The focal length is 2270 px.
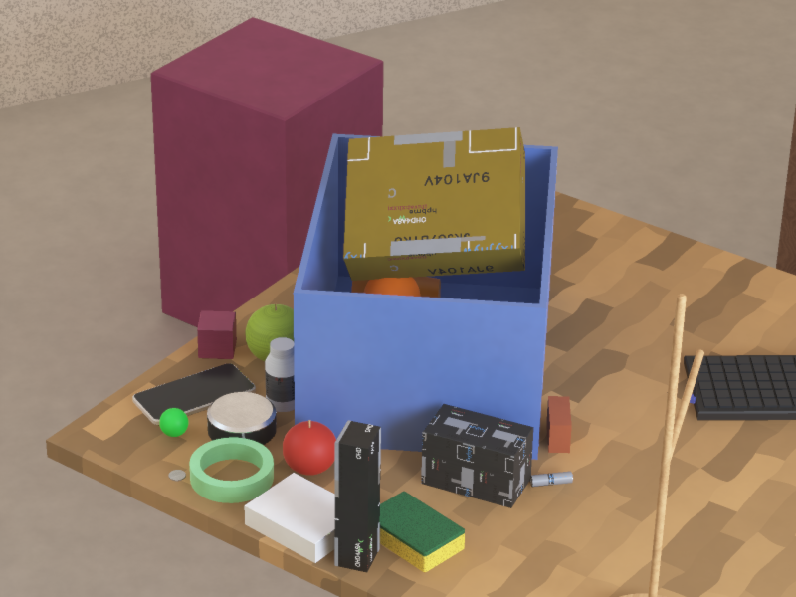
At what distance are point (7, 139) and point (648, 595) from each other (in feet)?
10.285

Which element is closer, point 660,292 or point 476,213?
point 476,213

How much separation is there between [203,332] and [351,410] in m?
0.273

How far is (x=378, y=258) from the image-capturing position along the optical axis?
2.814m

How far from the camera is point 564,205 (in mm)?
3319

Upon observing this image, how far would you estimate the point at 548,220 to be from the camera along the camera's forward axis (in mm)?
2846

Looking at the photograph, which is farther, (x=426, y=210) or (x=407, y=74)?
(x=407, y=74)

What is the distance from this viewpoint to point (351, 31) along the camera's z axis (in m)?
5.797

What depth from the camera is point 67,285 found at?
4.759 metres

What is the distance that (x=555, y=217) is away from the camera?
3.290m

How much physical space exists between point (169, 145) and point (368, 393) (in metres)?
1.770

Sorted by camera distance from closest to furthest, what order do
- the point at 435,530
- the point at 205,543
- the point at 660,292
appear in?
1. the point at 435,530
2. the point at 660,292
3. the point at 205,543

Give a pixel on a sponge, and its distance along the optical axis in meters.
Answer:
[418,532], 2.616 meters

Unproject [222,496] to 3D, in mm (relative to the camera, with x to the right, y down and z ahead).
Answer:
(-209, 235, 2702)

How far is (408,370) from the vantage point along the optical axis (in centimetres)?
273.8

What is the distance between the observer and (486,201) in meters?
2.823

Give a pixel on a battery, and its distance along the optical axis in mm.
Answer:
(551,479), 2738 mm

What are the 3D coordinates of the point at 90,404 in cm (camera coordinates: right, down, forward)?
(-59.5, 20.5, 439.3)

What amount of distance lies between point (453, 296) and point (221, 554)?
3.574 feet
